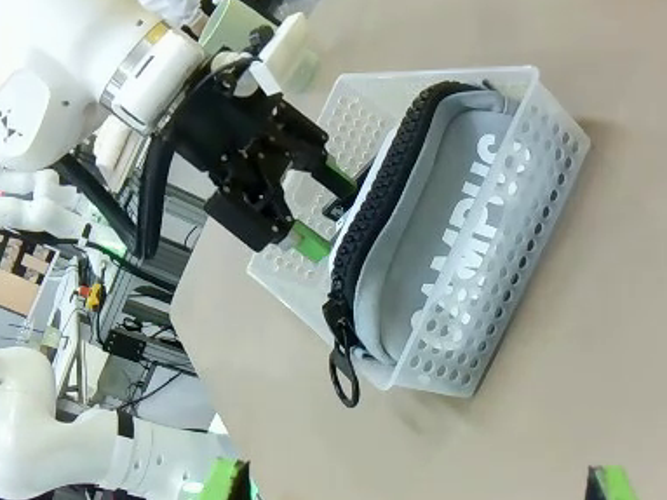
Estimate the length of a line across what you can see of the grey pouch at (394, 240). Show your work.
Real size ≈ 21.3 cm
Edges: (331, 376), (467, 86)
Apparent size = √((467 − 331)² + (376 − 86)²) = 320 px
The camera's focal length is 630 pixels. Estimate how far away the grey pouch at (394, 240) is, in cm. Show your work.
Distance from the camera = focal length × real size ÷ apparent size = 630 × 21.3 ÷ 320 = 41.9 cm
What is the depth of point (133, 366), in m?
2.553
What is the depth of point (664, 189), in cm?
34.1
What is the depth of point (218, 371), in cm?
76.1
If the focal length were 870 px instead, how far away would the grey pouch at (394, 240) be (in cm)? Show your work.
Distance from the camera = focal length × real size ÷ apparent size = 870 × 21.3 ÷ 320 = 57.9 cm
